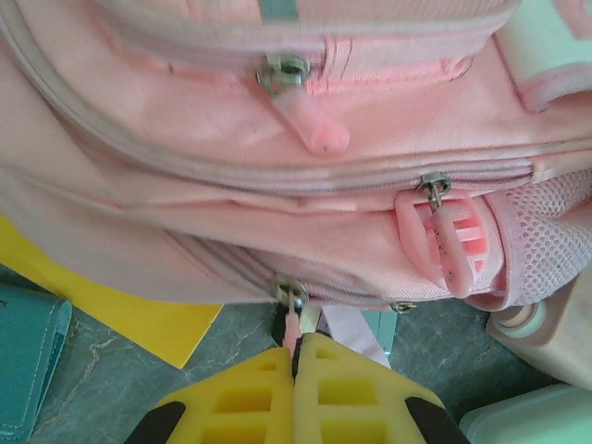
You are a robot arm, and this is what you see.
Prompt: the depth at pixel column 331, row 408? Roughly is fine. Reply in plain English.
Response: Pixel column 331, row 408 has a depth from the camera of 0.06m.

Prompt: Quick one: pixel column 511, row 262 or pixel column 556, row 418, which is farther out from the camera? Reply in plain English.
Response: As for pixel column 556, row 418 and pixel column 511, row 262, the farther away is pixel column 556, row 418.

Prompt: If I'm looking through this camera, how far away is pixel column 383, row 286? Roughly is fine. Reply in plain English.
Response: Judging by eye, pixel column 383, row 286 is 0.12m from the camera.

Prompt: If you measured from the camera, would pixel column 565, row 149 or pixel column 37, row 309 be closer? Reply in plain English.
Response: Comparing pixel column 565, row 149 with pixel column 37, row 309, the nearer to the camera is pixel column 565, row 149.

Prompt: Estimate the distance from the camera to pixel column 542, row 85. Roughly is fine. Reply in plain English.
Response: Looking through the camera, pixel column 542, row 85 is about 0.13m away.

